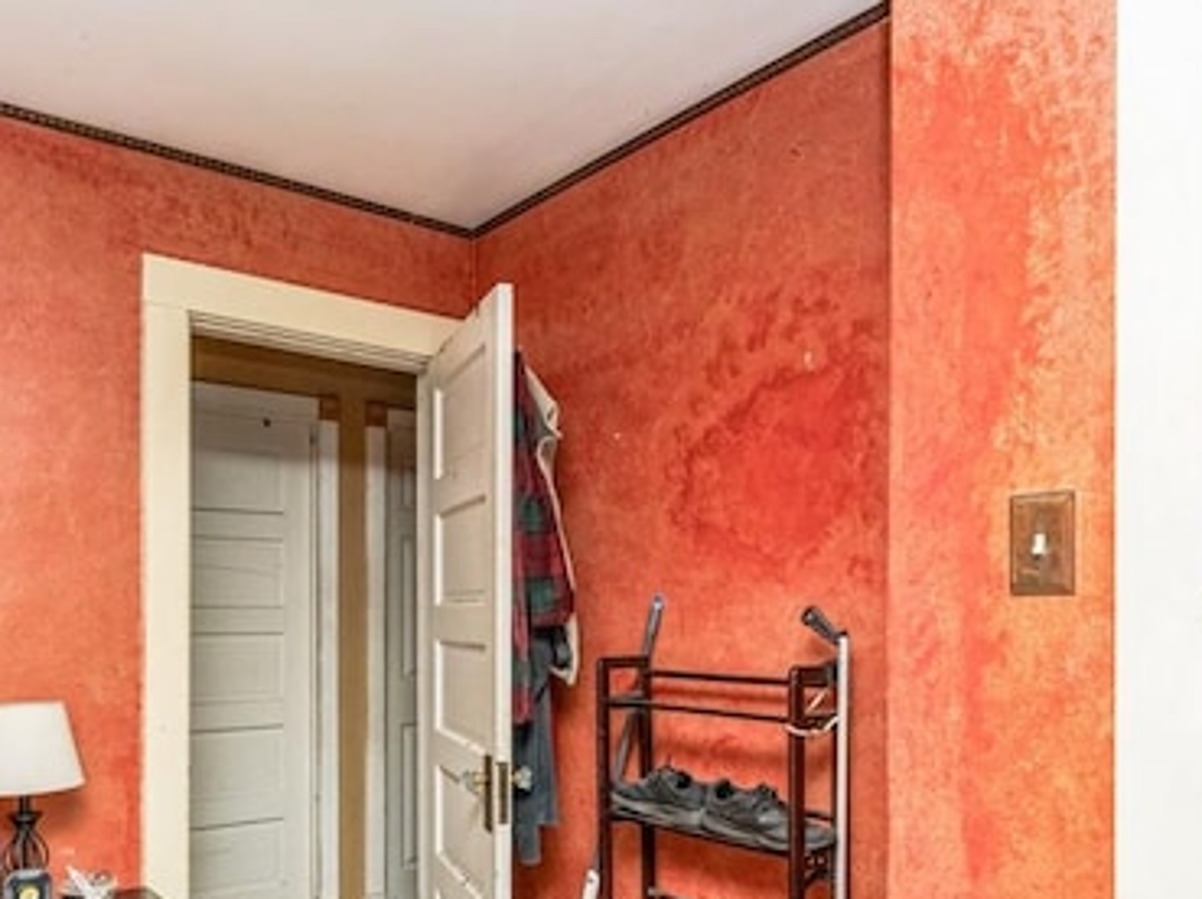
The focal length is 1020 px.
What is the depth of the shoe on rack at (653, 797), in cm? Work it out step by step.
Edges: (614, 785), (703, 813)
Physical size ~ 20.2 cm
Apparent size = sqrt((703 - 614)**2 + (813 - 785)**2) = 93 px
Distance from the camera = focal length * physical size / apparent size = 1020 * 20.2 / 93 = 221.5 cm
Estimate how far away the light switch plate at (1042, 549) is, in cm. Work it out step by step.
Edges: (1043, 491), (1043, 596)
Physical size ~ 10.7 cm
Apparent size = 596 - 491 = 105 px
Distance from the camera = focal length * physical size / apparent size = 1020 * 10.7 / 105 = 103.9 cm
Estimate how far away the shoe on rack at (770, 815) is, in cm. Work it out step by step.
Edges: (704, 803), (833, 832)
Physical size ~ 26.5 cm
Apparent size = sqrt((833 - 704)**2 + (832 - 803)**2) = 132 px
Distance from the camera = focal length * physical size / apparent size = 1020 * 26.5 / 132 = 204.8 cm
